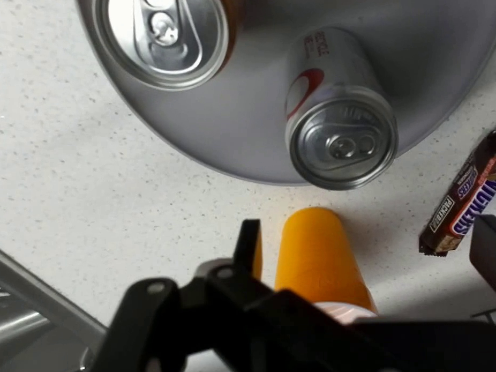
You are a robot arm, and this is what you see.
**Give your best guess for how wide the silver soda can at (x=340, y=129) is. Use centimeters. Leave out the unit.**
5

**Tell me the distance from the camera to the grey plate at (x=426, y=38). Use centimeters. Leave out the unit.**
27

**Any idea how far the silver soda can at (x=340, y=129) is from the grey plate at (x=426, y=38), in centimeters? Leave out the unit.**
13

